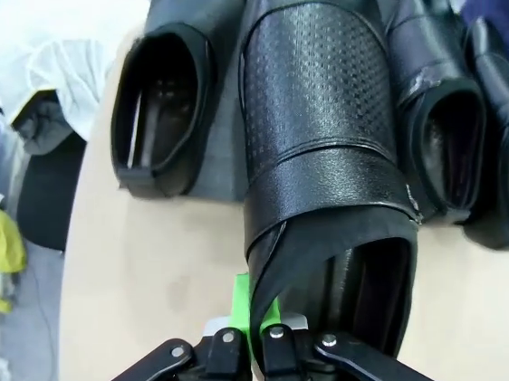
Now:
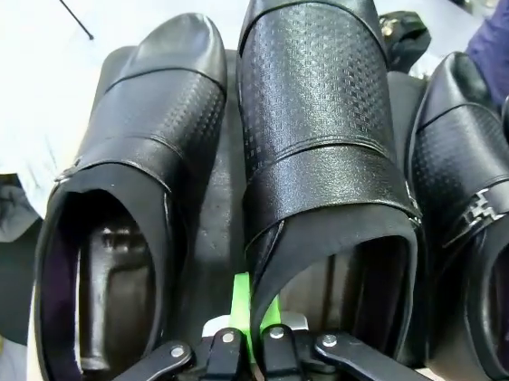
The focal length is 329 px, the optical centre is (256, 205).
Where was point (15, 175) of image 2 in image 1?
[54, 90]
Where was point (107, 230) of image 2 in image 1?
[160, 80]
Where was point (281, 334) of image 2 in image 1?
on the gripper
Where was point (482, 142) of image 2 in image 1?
[433, 39]
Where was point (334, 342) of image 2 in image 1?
on the gripper
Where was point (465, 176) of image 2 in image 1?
[415, 58]
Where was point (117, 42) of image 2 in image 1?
out of view
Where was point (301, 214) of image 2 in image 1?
moved
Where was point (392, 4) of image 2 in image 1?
out of view
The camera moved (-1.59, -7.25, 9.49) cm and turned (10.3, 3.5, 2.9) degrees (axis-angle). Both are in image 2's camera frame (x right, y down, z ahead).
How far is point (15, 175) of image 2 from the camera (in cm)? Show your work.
In image 1: (54, 90)
Lens distortion: too large to triangulate
Estimated depth ≈ 65.8 cm
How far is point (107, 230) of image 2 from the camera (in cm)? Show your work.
In image 1: (160, 80)
Lens distortion: too large to triangulate
Estimated depth ≈ 18.9 cm
